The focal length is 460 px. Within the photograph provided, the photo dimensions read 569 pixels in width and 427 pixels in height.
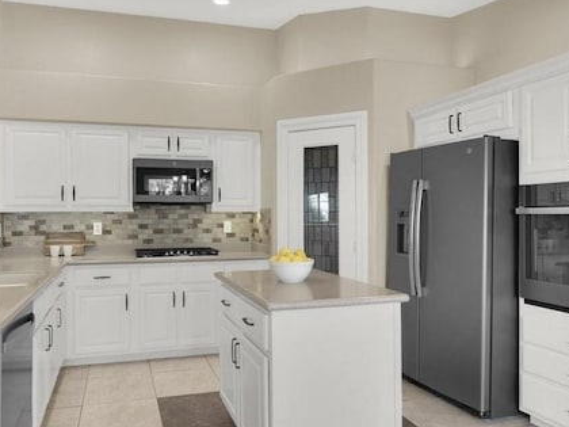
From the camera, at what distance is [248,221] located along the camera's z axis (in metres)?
4.90

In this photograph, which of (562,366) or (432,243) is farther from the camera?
(432,243)

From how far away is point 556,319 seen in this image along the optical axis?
284 cm

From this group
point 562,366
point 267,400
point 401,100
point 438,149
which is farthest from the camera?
point 401,100

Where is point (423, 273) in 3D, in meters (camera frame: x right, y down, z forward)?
(0.97, 0.42, 3.44)

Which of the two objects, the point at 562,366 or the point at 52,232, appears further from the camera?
the point at 52,232

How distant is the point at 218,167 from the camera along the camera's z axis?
14.7 ft

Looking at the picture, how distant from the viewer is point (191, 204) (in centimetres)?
454

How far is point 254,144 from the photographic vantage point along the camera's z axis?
4.59 metres

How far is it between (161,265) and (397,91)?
8.25ft

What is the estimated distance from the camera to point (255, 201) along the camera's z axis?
4604mm

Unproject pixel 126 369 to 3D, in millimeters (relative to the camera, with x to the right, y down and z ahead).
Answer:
(-1311, 1289, 3769)

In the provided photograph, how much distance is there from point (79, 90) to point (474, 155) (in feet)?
10.5

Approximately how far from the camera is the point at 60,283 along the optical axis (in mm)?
3333

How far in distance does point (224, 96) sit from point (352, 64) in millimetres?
1234

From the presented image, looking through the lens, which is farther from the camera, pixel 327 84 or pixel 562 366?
pixel 327 84

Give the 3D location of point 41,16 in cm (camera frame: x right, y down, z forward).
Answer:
(-224, -181, 400)

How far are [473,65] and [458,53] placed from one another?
250mm

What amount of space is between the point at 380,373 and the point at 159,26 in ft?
12.4

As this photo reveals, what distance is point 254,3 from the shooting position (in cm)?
415

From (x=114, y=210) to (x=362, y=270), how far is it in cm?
227

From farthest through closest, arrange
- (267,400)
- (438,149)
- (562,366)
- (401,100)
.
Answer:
(401,100) → (438,149) → (562,366) → (267,400)

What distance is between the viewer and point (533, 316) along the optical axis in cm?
298
